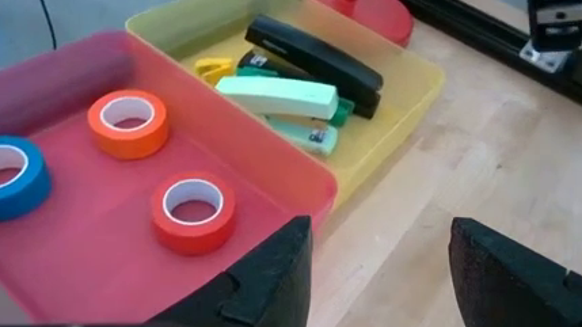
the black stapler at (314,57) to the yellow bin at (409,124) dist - 115 mm
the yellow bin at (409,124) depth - 400 mm
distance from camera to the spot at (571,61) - 525 mm
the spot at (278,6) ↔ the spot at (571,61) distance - 378 mm
